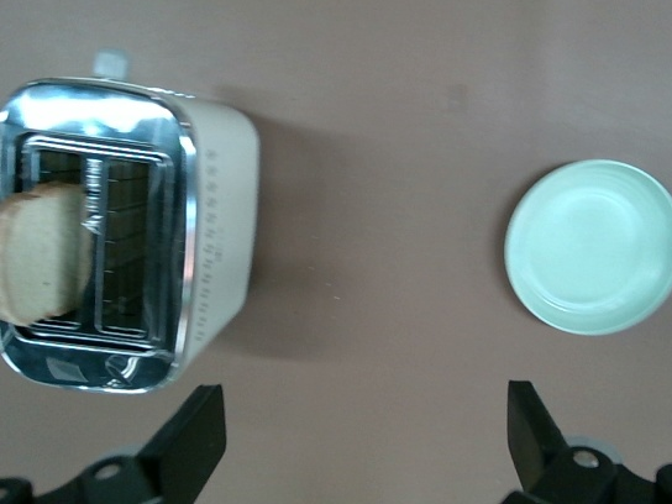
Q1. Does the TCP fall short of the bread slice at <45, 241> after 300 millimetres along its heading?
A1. no

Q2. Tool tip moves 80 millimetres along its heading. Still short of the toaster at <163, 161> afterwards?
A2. yes

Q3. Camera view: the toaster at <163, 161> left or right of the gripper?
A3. left

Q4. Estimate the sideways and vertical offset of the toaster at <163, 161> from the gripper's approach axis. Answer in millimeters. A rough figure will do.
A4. left: 165 millimetres; up: 84 millimetres

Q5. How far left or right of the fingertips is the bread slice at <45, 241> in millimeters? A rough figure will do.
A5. left: 252 millimetres

